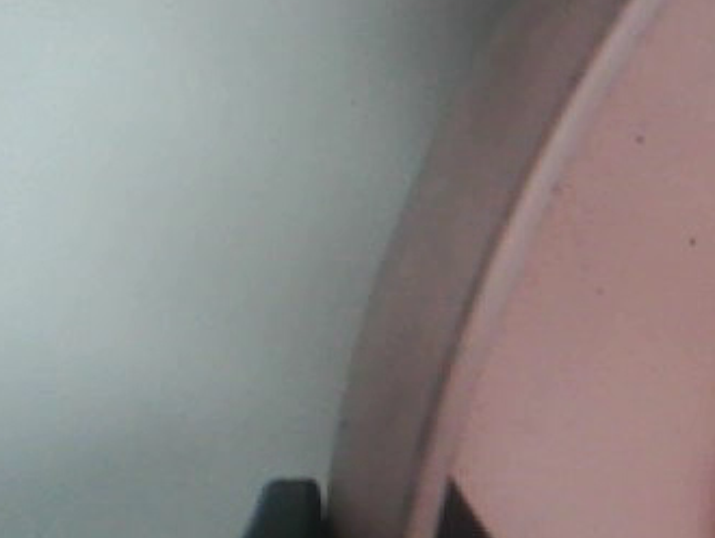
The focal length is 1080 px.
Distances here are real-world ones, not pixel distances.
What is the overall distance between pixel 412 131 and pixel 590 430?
115 millimetres

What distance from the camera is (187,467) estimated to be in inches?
8.53

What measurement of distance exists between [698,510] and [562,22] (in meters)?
0.083

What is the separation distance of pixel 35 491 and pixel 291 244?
69 millimetres

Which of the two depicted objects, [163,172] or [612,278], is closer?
[612,278]

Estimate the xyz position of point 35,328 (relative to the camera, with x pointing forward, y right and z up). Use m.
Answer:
(0.192, -0.057, -0.011)

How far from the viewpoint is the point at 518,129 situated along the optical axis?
86 mm

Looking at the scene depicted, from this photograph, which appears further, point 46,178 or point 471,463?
point 46,178

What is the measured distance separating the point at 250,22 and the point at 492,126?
0.415ft

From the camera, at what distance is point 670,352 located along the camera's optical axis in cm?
13.8

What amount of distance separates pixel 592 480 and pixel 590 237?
0.104ft

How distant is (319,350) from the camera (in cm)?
23.1

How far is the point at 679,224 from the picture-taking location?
132 millimetres

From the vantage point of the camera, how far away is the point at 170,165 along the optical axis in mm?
203

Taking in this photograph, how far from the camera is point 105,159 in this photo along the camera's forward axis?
19.5cm

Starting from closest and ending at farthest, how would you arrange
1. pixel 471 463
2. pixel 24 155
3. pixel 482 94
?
1. pixel 482 94
2. pixel 471 463
3. pixel 24 155

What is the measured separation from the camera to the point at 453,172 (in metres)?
0.094

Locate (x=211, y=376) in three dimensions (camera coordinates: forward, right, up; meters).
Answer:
(0.216, -0.029, -0.022)

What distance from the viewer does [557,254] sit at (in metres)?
0.121

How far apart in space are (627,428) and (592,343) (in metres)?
0.014

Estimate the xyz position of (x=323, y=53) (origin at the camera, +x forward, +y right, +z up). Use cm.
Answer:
(21.8, -0.7, 4.4)

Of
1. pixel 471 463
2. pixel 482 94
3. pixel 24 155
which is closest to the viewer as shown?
pixel 482 94

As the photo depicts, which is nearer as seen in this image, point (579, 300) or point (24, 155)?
point (579, 300)
